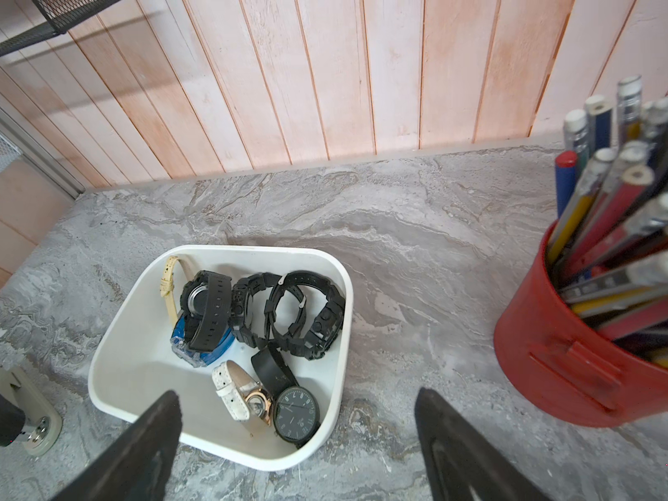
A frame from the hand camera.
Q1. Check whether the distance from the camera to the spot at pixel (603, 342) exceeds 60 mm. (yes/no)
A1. yes

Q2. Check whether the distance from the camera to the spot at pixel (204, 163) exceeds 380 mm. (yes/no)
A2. yes

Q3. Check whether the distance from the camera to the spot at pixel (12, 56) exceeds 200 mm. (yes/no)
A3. yes

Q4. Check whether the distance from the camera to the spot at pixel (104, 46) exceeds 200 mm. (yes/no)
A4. yes

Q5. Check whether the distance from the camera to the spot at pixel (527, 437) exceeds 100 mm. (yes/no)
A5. yes

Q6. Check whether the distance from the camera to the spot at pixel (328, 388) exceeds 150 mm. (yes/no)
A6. yes

